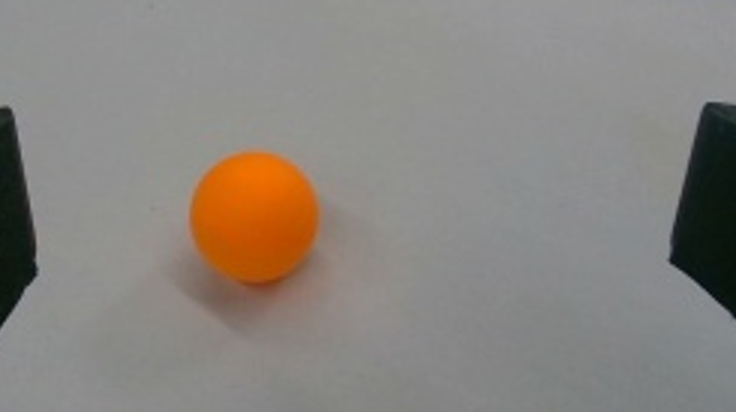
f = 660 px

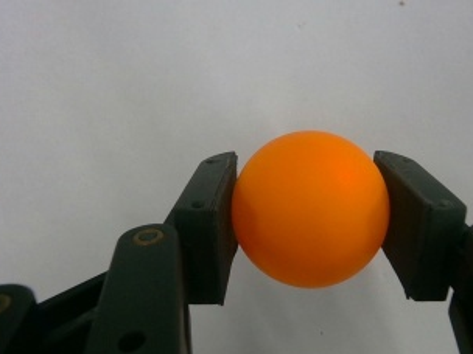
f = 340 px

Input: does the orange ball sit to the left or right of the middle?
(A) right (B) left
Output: A
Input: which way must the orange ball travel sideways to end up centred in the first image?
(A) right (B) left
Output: A
